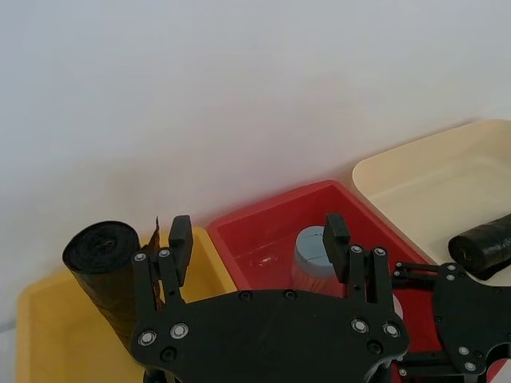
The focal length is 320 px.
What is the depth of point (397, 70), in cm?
39.1
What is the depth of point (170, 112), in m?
0.283
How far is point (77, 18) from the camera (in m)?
0.211
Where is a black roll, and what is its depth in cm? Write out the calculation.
Pixel: (483, 245)
Edges: (477, 227), (495, 273)
Size in the image = sqrt((495 - 477)^2 + (273 - 227)^2) = 49 px
Physical size: about 6.3 cm
Distance = focal length * physical size / size in the image = 320 * 6.3 / 49 = 41.1 cm
